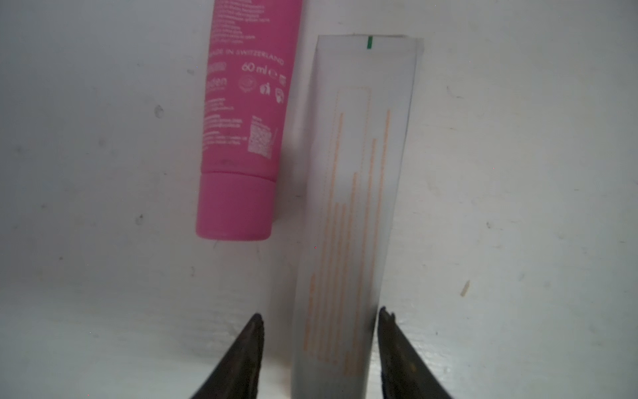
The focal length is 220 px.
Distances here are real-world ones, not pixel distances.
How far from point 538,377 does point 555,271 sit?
0.05 m

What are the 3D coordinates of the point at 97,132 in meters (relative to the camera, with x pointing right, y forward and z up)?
(-0.104, 0.105, 0.028)

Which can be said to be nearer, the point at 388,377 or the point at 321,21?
the point at 388,377

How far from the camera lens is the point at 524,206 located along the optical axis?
0.11 m

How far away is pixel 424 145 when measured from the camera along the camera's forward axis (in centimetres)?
11.2

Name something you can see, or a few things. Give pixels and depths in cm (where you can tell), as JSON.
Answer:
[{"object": "pink tube", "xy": [242, 138], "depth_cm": 8.5}, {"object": "white toothpaste tube", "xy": [356, 207]}]

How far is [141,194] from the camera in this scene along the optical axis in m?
0.11

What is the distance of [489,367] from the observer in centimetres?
11.1

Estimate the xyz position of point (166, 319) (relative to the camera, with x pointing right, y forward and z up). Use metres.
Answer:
(-0.071, 0.105, -0.054)

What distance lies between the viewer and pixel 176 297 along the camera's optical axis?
105 mm

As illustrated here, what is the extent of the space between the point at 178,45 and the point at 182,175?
5.8cm

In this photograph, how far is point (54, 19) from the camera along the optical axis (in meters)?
0.10

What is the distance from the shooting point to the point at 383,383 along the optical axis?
9.1 centimetres

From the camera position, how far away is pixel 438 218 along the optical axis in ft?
0.37

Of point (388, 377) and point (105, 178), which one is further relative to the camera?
point (105, 178)

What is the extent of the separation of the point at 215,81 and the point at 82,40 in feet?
0.26
